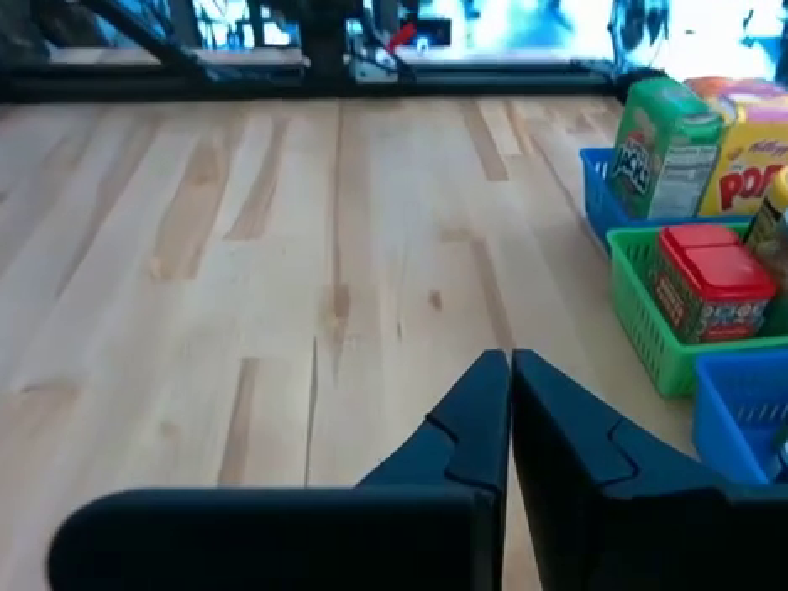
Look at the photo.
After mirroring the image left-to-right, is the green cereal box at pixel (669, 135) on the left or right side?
Left.
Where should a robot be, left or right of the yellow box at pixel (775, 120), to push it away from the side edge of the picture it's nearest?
Right.
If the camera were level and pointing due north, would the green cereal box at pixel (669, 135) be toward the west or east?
East.
